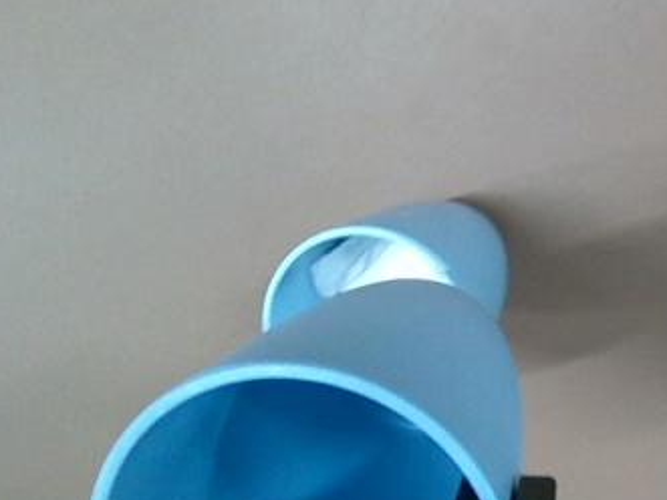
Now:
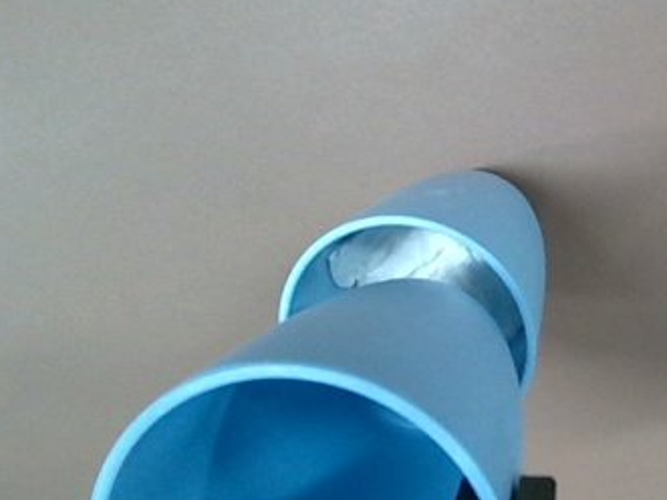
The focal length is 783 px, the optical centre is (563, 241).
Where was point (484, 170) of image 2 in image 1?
[456, 199]
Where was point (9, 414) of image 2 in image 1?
[18, 427]
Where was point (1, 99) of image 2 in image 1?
[22, 139]
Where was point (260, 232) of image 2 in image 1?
[253, 262]
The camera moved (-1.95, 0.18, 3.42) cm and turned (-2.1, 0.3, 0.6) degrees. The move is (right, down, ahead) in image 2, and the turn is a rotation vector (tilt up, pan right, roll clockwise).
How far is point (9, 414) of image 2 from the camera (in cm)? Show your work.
Same point in image 1: (18, 427)
Lens distortion: too large to triangulate
Depth: about 39.7 cm
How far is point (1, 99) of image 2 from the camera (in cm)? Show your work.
Same point in image 1: (22, 139)
Lens distortion: too large to triangulate
Depth: about 34.9 cm
